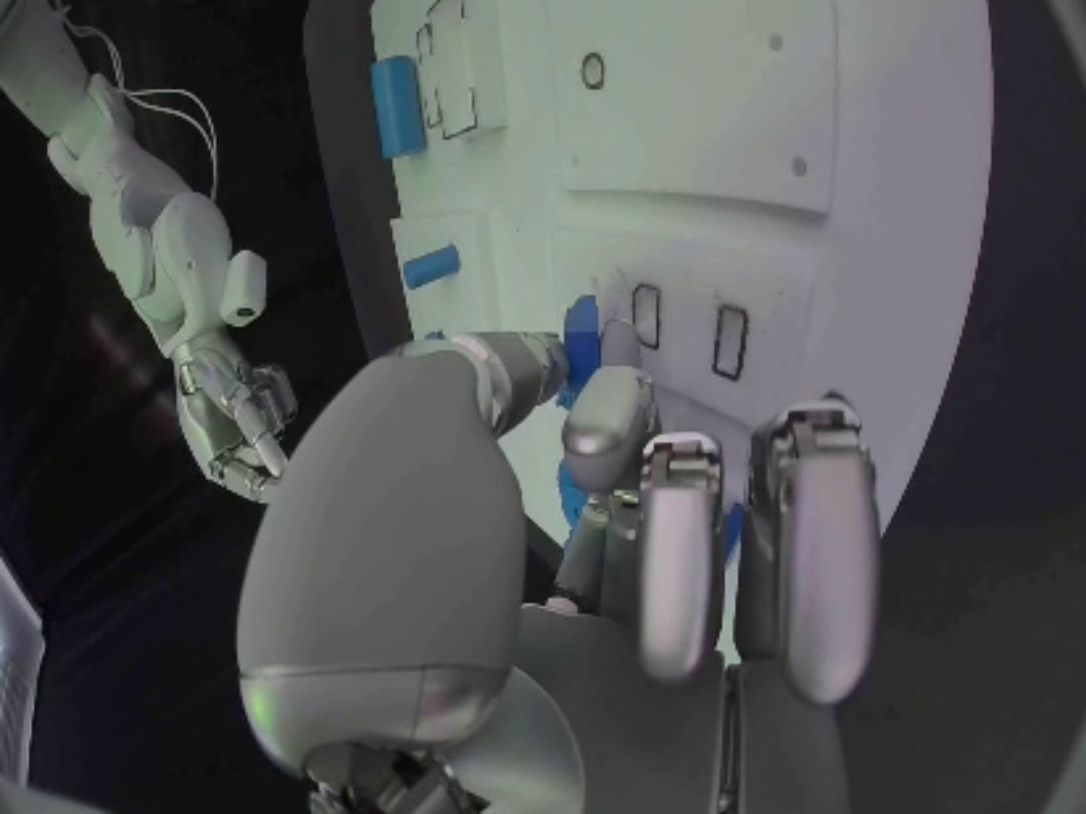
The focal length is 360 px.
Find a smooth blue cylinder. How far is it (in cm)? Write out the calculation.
Location: (396, 93)
Endpoints: (391, 59), (404, 153)
Apparent size = sqrt((404 - 391)^2 + (153 - 59)^2) = 95 px
Actual size: about 5.4 cm
Depth = focal length * actual size / apparent size = 360 * 5.4 / 95 = 20.5 cm
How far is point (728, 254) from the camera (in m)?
0.111
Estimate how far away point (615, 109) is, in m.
0.118
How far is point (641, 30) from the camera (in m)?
0.099
